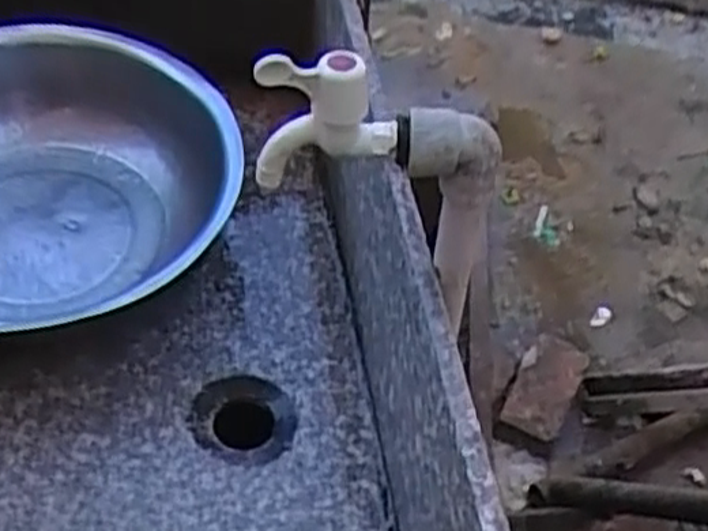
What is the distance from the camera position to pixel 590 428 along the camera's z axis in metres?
1.676

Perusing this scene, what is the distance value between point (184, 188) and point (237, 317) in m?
0.166

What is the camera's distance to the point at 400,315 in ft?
2.116

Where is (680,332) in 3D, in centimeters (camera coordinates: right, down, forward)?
(67.3, 13.9, 195.1)

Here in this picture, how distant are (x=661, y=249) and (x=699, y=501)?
0.983 m

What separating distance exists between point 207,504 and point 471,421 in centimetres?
25.7

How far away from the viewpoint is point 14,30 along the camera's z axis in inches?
37.06

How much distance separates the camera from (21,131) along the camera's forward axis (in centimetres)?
89.7

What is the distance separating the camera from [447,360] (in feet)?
1.820

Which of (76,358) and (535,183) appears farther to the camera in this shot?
(535,183)

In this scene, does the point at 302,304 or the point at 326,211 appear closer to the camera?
the point at 302,304

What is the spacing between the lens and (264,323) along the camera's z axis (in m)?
0.826

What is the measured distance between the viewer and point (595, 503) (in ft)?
4.873

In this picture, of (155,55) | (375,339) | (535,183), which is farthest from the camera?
(535,183)

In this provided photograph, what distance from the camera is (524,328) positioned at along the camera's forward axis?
188.4cm

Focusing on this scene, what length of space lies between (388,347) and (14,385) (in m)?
0.307

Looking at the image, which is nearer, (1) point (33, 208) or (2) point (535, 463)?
(1) point (33, 208)

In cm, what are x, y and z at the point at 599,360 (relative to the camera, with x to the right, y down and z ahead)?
(46.8, 18.0, 179.1)

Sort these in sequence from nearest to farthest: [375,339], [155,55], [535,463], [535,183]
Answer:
1. [375,339]
2. [155,55]
3. [535,463]
4. [535,183]

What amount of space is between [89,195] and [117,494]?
32.2cm

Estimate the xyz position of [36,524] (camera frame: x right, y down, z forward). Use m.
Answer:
(-0.233, 0.190, 0.670)

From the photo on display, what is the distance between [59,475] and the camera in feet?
2.290

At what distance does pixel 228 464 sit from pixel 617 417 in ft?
3.651
